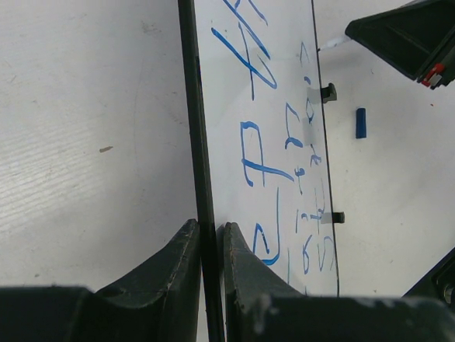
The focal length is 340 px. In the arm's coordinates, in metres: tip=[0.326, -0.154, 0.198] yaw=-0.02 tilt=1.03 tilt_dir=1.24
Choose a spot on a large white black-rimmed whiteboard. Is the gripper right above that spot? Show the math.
Large white black-rimmed whiteboard: at (265, 140)
Spot straight below the gripper: (129, 220)
Offset right in the picture ~ 0.051 m
Offset up in the picture ~ 0.052 m
Picture right, in the arm's axes = (cos(yaw), sin(yaw)) = (cos(-0.02), sin(-0.02)) = (1.000, -0.020)
Picture up, in the arm's axes = (-sin(yaw), cos(yaw)) = (0.020, 1.000)
Move = offset right * picture right + offset up * picture up = 0.051 * (1.000, -0.020) + 0.052 * (0.020, 1.000) = (0.052, 0.051) m
Target = tip + move = (0.326, -0.154) + (0.052, 0.051) = (0.378, -0.103) m
Length of the move = sqrt(0.052**2 + 0.051**2) = 0.073 m
Lined up (within 0.02 m)? 0.073 >= 0.02, so no
